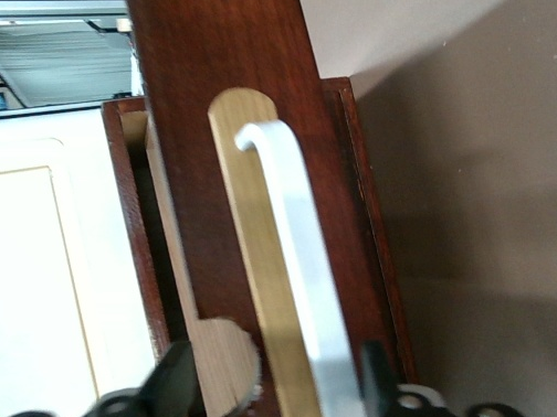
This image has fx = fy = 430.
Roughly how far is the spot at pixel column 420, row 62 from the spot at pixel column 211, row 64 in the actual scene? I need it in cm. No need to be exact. About 17 cm, straight-line.
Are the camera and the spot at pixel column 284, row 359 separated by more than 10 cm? yep
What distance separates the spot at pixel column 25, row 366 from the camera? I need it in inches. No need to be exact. It's about 12 in away.
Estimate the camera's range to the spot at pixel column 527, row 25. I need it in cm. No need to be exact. Roughly 21 cm.
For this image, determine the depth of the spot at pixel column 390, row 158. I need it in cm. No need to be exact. The spot at pixel column 390, row 158 sits about 35 cm away.
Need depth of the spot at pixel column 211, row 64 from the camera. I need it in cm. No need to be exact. 18 cm from the camera.
